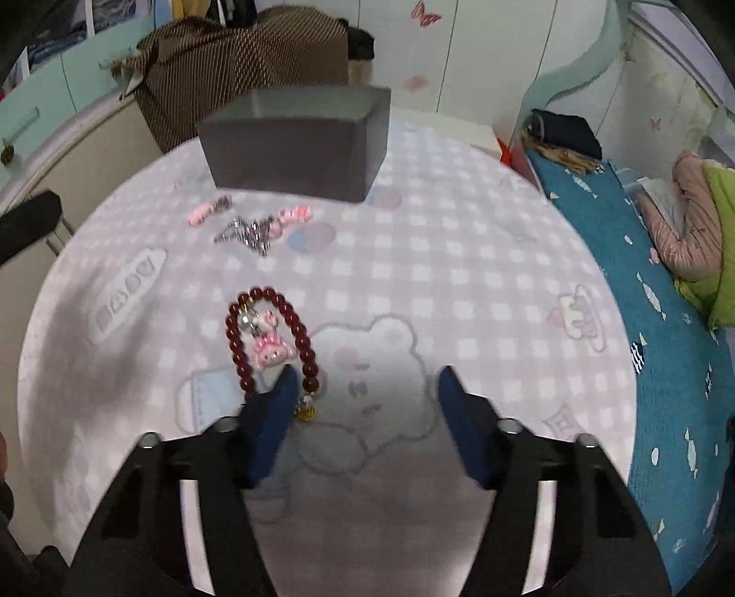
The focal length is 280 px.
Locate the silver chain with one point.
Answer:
(244, 232)

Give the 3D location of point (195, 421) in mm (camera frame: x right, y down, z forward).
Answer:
(-89, 64, 118)

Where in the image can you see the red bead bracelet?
(271, 340)

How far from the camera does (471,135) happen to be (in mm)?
964

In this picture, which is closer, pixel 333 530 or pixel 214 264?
pixel 333 530

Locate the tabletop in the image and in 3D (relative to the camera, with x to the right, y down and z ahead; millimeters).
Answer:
(460, 257), at (62, -27, 180)

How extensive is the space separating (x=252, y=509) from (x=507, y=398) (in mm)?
138

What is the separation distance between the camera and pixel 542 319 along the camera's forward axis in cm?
15.6

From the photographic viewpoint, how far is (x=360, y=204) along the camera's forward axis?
0.206m

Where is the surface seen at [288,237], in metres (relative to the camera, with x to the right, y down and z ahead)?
(-0.054, -0.042, 0.186)

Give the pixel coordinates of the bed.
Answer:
[643, 257]

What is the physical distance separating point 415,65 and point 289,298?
1.294 metres

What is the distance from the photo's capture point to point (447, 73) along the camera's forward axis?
0.910m

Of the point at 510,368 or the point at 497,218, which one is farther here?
the point at 497,218

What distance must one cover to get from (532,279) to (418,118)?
114.6 cm

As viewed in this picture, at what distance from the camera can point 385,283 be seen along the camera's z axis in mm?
167

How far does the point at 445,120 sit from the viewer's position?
41.03 inches

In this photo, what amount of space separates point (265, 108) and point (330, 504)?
0.827ft

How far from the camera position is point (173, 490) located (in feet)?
0.165

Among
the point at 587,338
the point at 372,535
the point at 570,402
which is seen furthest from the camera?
the point at 587,338

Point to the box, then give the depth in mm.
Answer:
(299, 143), 169 mm

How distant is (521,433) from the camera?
0.068 meters
